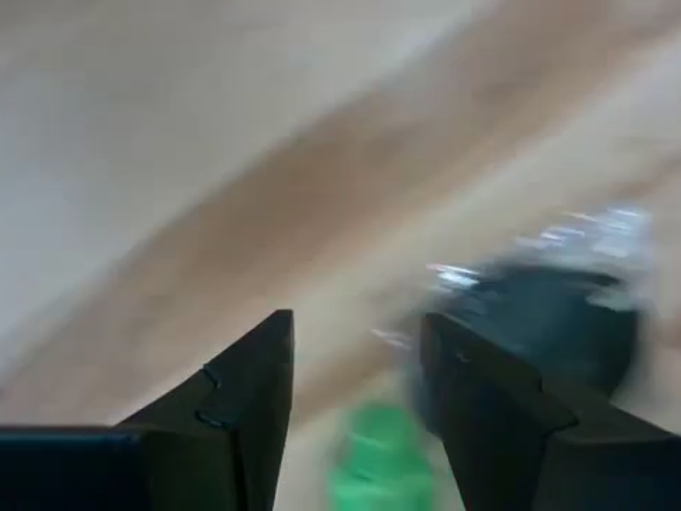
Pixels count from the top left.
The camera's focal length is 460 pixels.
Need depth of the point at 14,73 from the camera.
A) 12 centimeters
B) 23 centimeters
A)
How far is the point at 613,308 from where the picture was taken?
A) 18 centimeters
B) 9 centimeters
A)
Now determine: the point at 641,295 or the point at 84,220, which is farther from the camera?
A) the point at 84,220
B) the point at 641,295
B)
